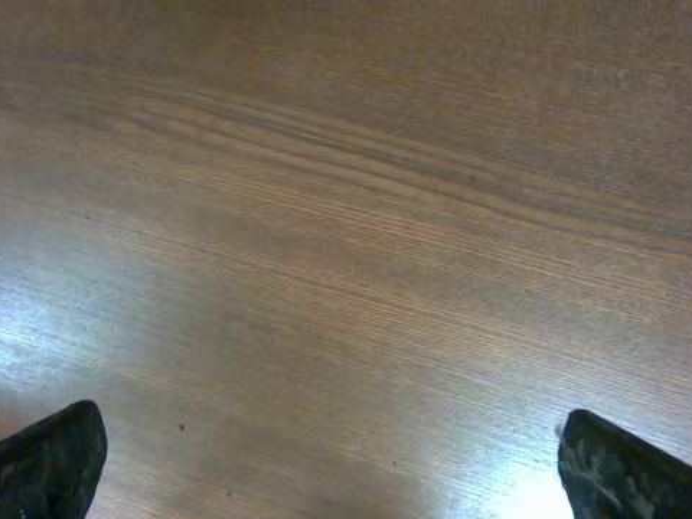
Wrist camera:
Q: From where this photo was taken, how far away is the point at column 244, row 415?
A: 32.4 centimetres.
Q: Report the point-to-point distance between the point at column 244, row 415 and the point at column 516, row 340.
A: 18.9 centimetres.
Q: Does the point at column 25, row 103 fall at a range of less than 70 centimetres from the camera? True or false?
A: True.
